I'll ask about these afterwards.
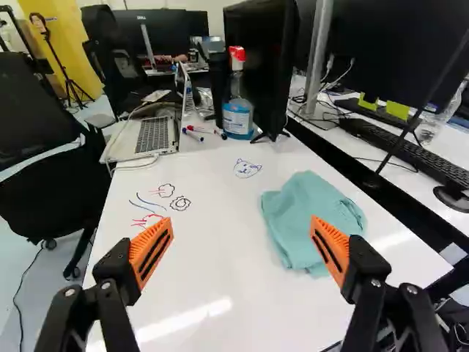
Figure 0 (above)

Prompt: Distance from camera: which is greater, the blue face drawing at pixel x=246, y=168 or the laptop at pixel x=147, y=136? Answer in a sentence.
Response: I think the laptop.

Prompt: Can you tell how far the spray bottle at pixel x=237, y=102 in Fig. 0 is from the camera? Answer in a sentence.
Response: I'd say 569 mm.

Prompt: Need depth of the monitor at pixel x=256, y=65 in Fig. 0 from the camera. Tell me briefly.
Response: 516 mm or so.

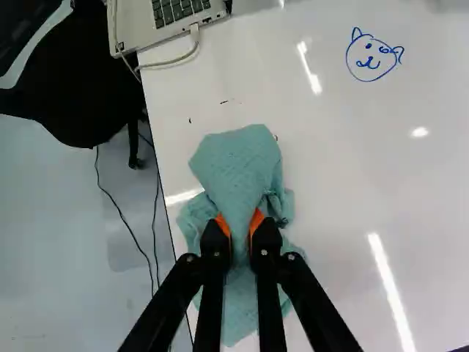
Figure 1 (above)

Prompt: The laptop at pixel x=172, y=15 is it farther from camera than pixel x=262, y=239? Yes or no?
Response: yes

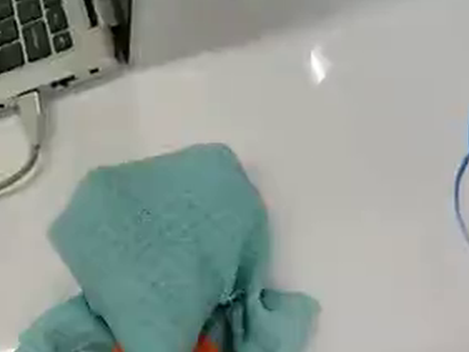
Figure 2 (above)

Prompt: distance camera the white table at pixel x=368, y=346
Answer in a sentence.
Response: Its depth is about 201 mm.

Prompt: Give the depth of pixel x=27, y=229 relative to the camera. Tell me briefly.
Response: 224 mm, roughly.

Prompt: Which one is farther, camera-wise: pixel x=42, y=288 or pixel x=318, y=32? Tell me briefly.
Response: Pixel x=318, y=32, I'd say.

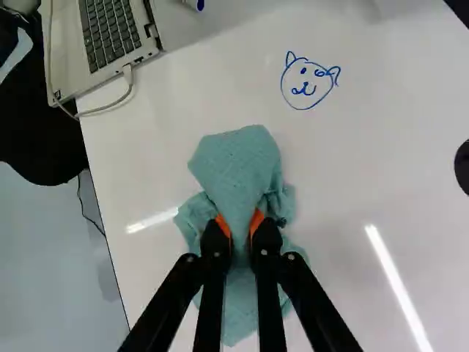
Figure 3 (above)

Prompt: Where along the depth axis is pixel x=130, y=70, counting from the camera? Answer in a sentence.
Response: That's 282 mm.

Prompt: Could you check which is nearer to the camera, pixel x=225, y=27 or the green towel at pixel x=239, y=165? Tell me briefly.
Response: Looks like the green towel at pixel x=239, y=165.

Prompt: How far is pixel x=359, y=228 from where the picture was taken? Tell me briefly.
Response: 213 mm or so.

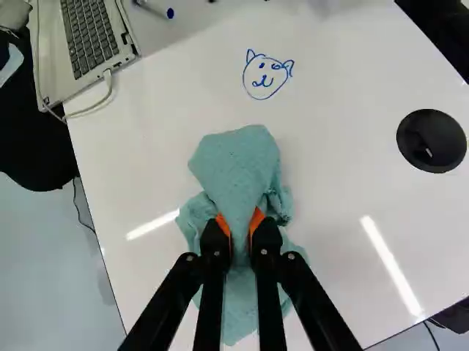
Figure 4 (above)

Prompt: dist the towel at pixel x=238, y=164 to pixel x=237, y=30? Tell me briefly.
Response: About 288 mm, straight-line.

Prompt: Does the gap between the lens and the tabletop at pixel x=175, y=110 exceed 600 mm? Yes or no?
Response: no

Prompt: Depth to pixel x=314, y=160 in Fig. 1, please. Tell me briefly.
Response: Roughly 246 mm.

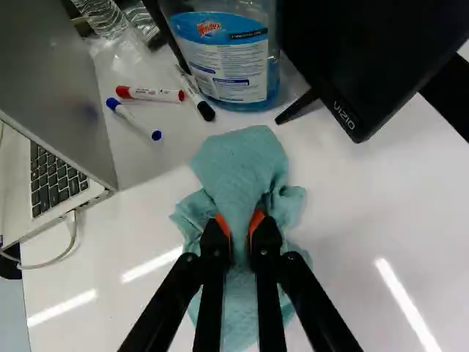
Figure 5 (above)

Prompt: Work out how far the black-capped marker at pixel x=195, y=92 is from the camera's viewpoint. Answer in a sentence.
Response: I'd estimate 258 mm.

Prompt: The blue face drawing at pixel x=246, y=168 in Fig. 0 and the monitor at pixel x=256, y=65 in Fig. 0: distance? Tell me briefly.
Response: 309 mm or so.

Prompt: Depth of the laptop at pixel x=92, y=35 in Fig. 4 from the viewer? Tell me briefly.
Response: Roughly 332 mm.

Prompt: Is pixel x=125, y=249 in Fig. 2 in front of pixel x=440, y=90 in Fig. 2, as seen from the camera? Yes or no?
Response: yes

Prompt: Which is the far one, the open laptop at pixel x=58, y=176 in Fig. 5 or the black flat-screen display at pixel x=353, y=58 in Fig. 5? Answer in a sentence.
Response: That's the open laptop.

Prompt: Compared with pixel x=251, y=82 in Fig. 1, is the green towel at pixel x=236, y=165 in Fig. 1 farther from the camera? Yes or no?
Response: no

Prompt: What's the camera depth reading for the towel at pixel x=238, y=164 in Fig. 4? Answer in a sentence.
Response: The camera is 153 mm from the towel at pixel x=238, y=164 in Fig. 4.

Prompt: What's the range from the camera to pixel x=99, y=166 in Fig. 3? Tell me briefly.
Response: 277 mm, roughly.

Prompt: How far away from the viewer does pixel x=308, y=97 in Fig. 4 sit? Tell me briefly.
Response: Close to 264 mm.

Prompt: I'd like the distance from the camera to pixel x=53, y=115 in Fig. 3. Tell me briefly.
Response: 526 mm or so.

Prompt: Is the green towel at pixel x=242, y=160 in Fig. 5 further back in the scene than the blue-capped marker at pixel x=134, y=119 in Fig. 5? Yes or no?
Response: no

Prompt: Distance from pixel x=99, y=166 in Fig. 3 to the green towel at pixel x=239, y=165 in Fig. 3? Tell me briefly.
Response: Straight line: 259 mm.

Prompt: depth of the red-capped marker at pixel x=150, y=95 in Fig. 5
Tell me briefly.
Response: About 274 mm.

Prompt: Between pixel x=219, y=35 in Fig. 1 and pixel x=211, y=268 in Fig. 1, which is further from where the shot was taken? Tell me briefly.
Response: Looks like pixel x=219, y=35 in Fig. 1.

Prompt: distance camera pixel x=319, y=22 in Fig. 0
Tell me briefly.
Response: 551 mm.

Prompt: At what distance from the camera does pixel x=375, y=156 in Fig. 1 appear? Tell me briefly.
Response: Looks like 235 mm.

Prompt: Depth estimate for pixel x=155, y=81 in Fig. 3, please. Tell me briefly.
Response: 285 mm.

